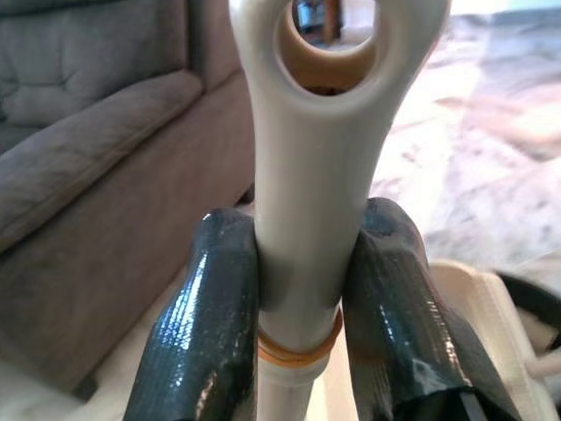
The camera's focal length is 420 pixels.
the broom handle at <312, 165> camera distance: 65mm.
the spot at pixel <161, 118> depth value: 899mm.
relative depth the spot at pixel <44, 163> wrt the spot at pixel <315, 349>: 678mm.
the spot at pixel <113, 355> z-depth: 1010mm.
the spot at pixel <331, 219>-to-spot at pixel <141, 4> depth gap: 820mm.
